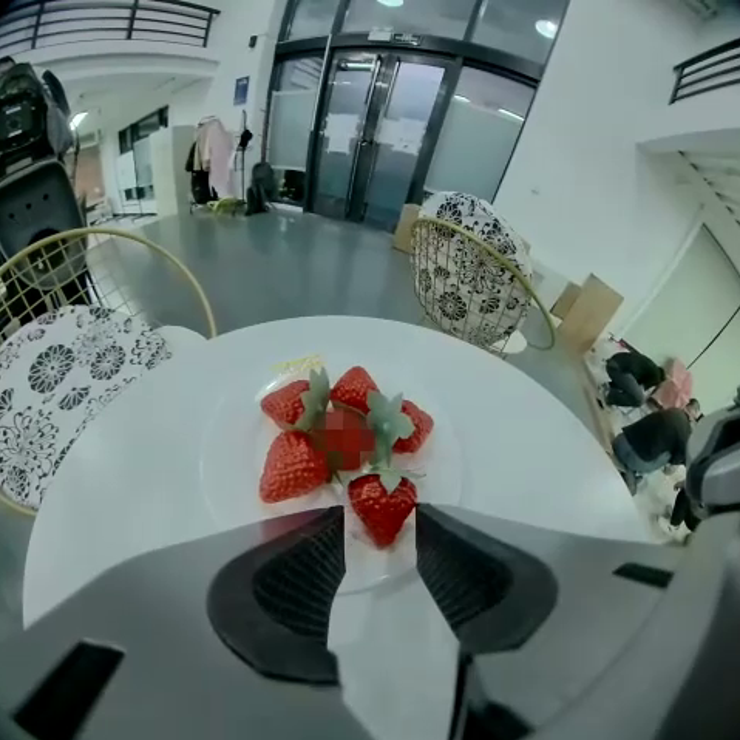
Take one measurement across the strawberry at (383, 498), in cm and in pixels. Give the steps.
Physical span: about 2.8 cm
Endpoints: (369, 474), (401, 528)
Apparent span = sqrt((401 - 369)^2 + (528 - 474)^2) = 63 px
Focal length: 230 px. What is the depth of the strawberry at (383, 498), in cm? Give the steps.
Depth = focal length * physical span / apparent span = 230 * 2.8 / 63 = 10.2 cm
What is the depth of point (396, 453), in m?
0.138
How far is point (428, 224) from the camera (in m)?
0.484
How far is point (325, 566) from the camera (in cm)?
7.5
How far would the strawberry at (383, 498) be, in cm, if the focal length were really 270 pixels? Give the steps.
Depth = focal length * physical span / apparent span = 270 * 2.8 / 63 = 12.0 cm
